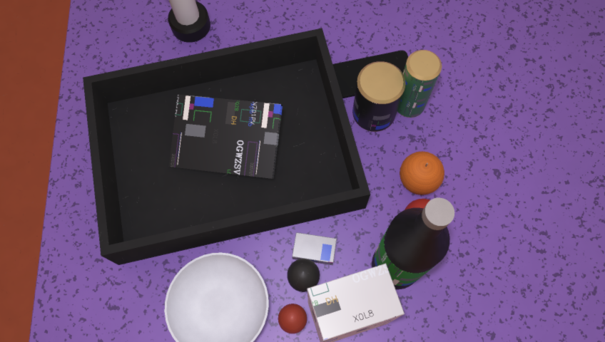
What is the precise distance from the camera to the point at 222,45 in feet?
3.186

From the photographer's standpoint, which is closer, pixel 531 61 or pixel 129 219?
pixel 129 219

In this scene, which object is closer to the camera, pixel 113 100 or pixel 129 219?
pixel 129 219

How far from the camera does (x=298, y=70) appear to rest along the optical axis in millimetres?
947

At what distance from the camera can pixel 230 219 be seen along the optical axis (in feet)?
2.559

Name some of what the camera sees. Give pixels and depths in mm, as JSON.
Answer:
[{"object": "ball", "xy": [303, 274], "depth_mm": 776}, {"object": "bowl", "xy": [216, 301], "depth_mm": 810}, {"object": "box", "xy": [314, 248], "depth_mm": 819}]

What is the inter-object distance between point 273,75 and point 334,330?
1.577 ft

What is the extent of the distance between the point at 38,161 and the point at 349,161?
3.642 ft

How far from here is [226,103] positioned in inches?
34.04

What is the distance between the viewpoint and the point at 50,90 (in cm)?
164.0

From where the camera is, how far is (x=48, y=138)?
5.196 ft

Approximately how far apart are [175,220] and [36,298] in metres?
0.238

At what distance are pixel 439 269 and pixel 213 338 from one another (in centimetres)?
35.7

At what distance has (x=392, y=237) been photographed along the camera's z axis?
0.643 metres

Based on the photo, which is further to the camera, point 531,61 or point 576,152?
point 531,61

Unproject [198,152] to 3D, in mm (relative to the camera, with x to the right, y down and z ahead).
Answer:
(-169, -30, 869)

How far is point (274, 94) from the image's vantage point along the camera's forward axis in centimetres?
93.1

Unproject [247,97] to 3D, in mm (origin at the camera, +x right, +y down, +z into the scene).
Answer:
(-96, -127, 930)
